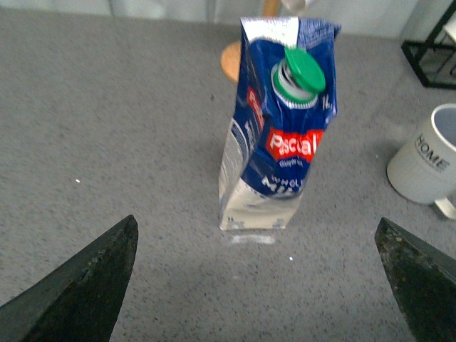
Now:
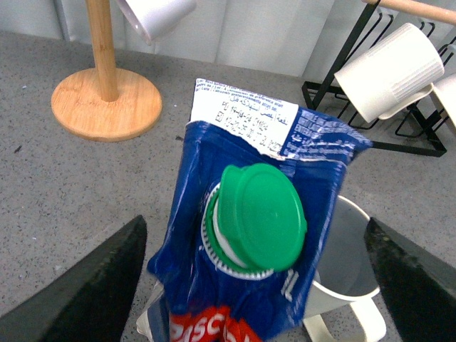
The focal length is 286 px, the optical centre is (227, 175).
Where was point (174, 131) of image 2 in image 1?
hidden
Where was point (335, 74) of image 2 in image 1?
[444, 25]
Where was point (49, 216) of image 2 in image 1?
hidden
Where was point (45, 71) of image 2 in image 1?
[207, 46]
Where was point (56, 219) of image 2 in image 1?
hidden
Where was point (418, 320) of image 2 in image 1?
on the gripper
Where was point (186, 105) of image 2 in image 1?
hidden
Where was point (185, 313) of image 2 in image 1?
moved
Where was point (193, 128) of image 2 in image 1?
moved
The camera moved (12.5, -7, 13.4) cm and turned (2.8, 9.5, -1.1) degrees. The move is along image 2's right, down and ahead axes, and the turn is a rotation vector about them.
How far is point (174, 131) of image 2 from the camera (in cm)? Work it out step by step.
In image 1: hidden, so can't triangulate
Depth ~ 36.3 cm
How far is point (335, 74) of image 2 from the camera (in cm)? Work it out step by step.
In image 1: (444, 25)
Lens distortion: small
Without the rotation = (444, 25) rotated by (-2.8, -9.5, 1.1) degrees = (376, 59)
Parallax in x = 376 - 335 = 41 px
Pixels from centre = 376 - 227 = 149 px
Depth = (focal length * move right - pixels from centre * move ahead) / parallax = (286 * 12.5 - 149 * 13.4) / 41 = (3575 - 1996.6) / 41 = 1578.4 / 41 = 38.5 cm
